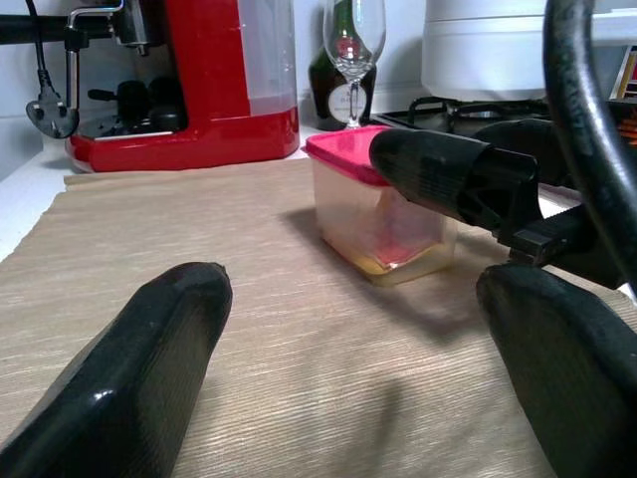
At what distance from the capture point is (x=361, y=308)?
0.663 feet

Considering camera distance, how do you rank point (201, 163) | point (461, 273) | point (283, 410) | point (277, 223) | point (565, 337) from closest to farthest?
point (565, 337) < point (283, 410) < point (461, 273) < point (277, 223) < point (201, 163)

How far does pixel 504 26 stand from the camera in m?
0.475

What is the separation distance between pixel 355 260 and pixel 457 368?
86 millimetres

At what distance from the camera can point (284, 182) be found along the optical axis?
396 millimetres

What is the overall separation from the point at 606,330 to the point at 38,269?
29.5cm

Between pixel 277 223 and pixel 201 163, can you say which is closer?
pixel 277 223

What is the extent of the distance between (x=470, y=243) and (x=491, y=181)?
0.142 meters

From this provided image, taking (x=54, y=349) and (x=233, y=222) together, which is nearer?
(x=54, y=349)

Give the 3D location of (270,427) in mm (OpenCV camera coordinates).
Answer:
(-19, 68, 146)

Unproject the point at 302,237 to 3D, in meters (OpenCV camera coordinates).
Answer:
(-0.014, -0.002, 0.279)

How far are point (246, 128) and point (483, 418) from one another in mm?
375

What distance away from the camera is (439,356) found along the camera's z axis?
17.2cm

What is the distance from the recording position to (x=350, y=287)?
0.721 feet

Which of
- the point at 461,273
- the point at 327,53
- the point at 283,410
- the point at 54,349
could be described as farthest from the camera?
the point at 327,53

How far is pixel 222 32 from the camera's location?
15.87 inches

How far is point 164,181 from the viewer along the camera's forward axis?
40.8cm

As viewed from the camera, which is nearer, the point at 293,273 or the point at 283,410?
the point at 283,410

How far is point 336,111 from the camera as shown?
0.583 m

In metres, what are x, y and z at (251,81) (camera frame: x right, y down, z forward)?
(-0.077, -0.171, 0.434)

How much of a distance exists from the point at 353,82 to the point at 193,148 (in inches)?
8.98

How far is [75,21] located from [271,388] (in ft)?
1.367

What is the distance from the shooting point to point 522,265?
91 millimetres
